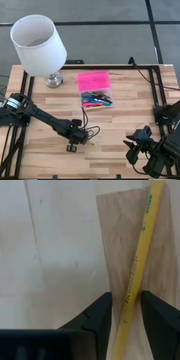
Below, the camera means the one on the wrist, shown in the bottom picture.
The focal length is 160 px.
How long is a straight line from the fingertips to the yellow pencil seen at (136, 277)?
0.7 inches
